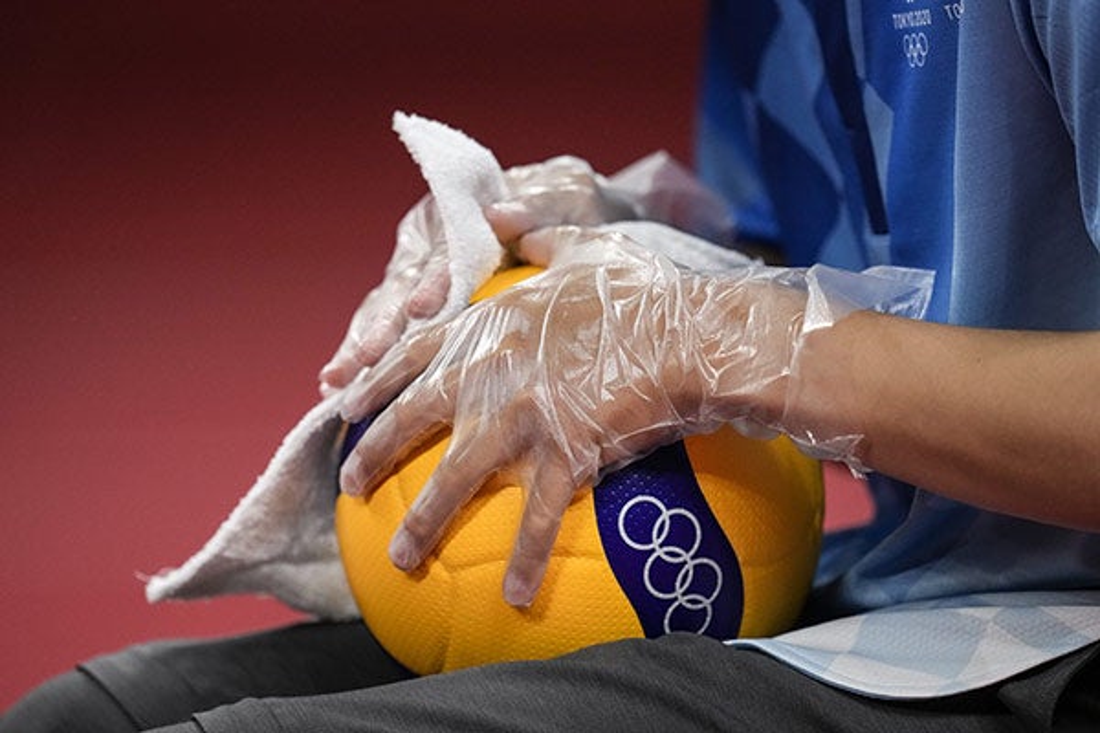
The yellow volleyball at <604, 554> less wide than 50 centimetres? Yes
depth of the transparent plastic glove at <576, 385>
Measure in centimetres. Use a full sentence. Measured from the camera, the transparent plastic glove at <576, 385> is 106.8 centimetres away.
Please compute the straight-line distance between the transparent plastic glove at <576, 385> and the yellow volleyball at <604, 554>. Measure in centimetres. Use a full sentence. In the real scene, the transparent plastic glove at <576, 385> and the yellow volleyball at <604, 554> are separated by 7.3 centimetres, point to point.
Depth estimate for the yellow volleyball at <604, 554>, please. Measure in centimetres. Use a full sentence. The yellow volleyball at <604, 554> is at a depth of 105.8 centimetres.
